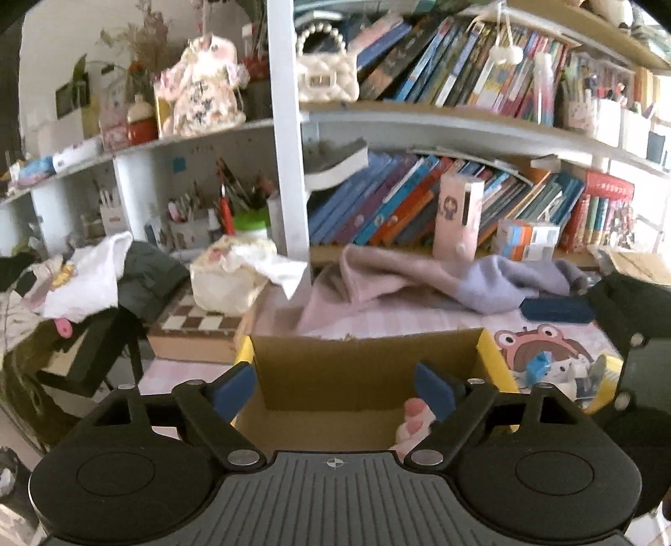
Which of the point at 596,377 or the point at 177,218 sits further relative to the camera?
the point at 177,218

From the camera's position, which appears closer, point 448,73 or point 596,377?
point 596,377

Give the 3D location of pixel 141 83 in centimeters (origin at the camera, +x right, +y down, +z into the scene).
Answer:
(-48.0, -50.6, 53.0)

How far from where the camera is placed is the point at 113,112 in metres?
0.481

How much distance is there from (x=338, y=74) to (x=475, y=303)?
43.4 cm

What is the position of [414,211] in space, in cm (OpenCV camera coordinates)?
(15.3, -15.5, 59.2)

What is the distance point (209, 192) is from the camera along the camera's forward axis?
75.9 cm

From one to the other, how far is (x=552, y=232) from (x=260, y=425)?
2.132 feet

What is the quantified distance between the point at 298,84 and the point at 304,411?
0.478 meters

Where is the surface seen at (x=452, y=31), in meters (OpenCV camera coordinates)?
(0.216, -0.482, 0.404)

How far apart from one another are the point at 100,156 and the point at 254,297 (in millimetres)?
563

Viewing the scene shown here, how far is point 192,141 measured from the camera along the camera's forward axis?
0.723 meters

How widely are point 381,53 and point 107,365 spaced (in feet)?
2.397

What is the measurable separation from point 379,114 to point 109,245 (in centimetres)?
57.8

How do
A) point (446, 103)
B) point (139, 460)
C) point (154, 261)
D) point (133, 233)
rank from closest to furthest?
point (139, 460) → point (446, 103) → point (154, 261) → point (133, 233)

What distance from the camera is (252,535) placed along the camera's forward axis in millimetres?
37

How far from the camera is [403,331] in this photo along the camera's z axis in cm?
46.8

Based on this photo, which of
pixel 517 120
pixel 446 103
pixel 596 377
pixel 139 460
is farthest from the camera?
pixel 446 103

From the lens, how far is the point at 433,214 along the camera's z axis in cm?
59.2

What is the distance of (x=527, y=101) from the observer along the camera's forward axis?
45.4 cm

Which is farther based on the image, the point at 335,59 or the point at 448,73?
the point at 448,73

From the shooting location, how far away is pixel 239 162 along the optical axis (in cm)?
73.2

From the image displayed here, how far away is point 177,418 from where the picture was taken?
7.7 cm
